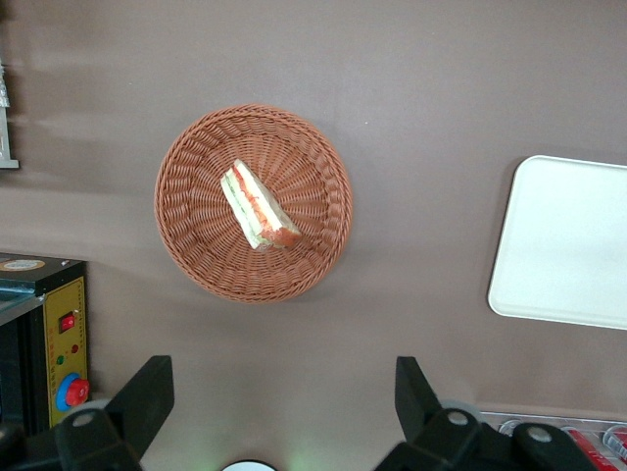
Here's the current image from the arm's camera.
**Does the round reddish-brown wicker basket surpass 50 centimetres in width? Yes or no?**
no

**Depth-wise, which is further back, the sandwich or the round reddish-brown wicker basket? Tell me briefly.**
The round reddish-brown wicker basket is further.

